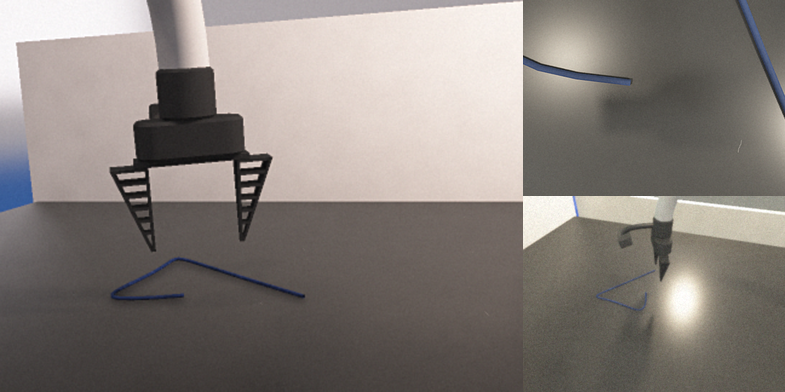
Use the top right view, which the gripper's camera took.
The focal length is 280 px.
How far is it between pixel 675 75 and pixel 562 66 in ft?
0.22

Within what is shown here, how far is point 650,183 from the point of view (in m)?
0.20

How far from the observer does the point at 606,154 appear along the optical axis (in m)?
0.19

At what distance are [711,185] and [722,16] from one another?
0.11 meters

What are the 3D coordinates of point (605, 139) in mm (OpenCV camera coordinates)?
(-32, 27, 186)

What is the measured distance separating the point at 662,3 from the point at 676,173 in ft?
0.36

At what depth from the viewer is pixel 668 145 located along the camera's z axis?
18.8cm

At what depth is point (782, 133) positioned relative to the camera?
0.19 meters

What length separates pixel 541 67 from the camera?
167mm

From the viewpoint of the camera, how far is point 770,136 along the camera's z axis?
0.612ft

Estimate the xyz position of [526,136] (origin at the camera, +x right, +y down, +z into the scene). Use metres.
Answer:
(-0.082, 0.025, 0.184)

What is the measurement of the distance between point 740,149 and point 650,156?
0.06 meters

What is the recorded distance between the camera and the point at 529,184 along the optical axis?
0.641 feet

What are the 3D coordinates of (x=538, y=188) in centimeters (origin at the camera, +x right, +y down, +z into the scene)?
(-7.9, 6.2, 19.7)

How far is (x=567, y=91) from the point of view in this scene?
0.17 meters

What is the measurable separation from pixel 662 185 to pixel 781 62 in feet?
0.37

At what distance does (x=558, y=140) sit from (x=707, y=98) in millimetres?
100

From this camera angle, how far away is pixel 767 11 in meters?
0.16
